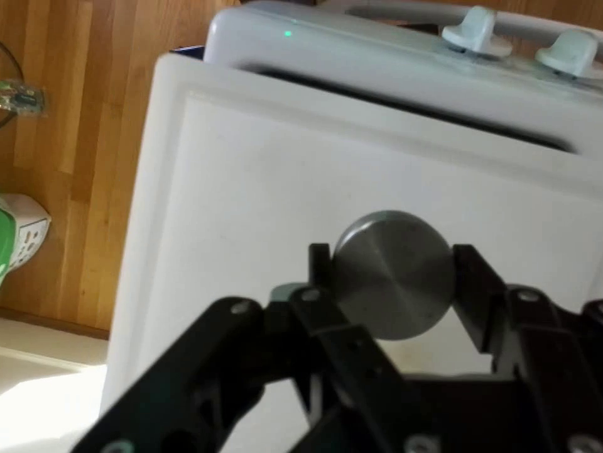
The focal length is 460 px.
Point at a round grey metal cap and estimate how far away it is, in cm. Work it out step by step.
Pixel: (394, 263)
Edges: (394, 211), (394, 339)
Apparent span = 339 - 211 = 128 px
Physical span: about 4.5 cm
Depth = focal length * physical span / apparent span = 460 * 4.5 / 128 = 16.2 cm
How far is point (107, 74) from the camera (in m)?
1.229
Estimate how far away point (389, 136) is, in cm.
25.2
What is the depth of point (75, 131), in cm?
126.3
